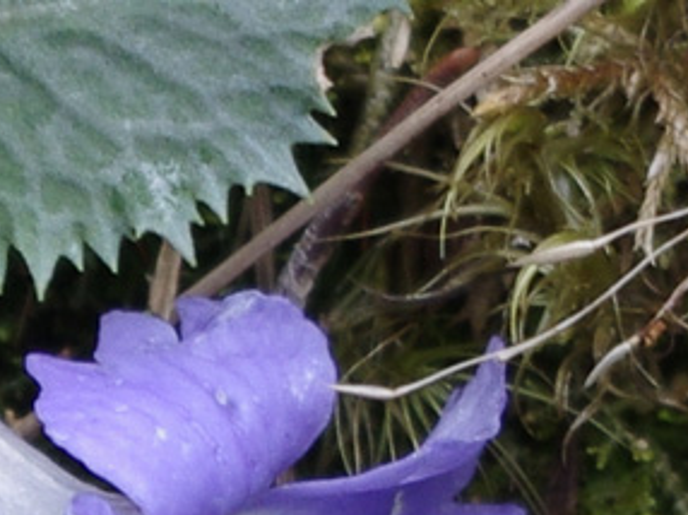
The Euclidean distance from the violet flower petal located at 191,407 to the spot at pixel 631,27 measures one inch.
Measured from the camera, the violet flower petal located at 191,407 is four inches away.
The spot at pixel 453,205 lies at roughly five inches from the camera.
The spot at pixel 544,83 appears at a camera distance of five inches.
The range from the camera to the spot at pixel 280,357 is four inches.
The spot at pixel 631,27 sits five inches from the camera.
